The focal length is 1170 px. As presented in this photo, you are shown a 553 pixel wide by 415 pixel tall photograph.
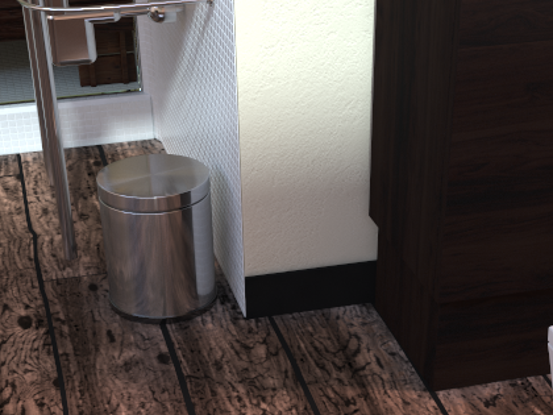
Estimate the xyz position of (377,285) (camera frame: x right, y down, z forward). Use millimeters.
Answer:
(197, 153, 2289)

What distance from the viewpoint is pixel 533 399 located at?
203 cm

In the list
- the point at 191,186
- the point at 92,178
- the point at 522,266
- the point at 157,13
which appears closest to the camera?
the point at 522,266

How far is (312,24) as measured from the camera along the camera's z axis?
2037 millimetres

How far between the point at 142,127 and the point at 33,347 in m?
1.06

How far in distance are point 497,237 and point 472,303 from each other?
0.47 ft

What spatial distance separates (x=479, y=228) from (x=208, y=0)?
0.65 m

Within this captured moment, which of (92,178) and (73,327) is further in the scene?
(92,178)

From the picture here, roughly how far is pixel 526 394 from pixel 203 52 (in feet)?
2.96

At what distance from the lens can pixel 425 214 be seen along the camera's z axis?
192 centimetres

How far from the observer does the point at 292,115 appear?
211 centimetres

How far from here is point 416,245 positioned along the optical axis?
1.98m

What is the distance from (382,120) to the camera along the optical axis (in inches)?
81.8

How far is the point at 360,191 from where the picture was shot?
222cm

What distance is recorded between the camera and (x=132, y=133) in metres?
3.15

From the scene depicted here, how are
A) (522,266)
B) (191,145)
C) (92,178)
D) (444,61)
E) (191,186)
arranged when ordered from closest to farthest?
(444,61) < (522,266) < (191,186) < (191,145) < (92,178)

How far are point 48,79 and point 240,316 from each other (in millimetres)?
588

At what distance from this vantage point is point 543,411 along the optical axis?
1994mm

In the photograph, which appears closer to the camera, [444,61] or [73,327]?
[444,61]

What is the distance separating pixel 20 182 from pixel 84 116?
0.28m

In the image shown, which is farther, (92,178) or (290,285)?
(92,178)

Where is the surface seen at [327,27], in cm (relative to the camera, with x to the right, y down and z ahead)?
(9, -31, 205)

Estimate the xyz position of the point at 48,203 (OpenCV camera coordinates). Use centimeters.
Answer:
(-55, -1, 280)
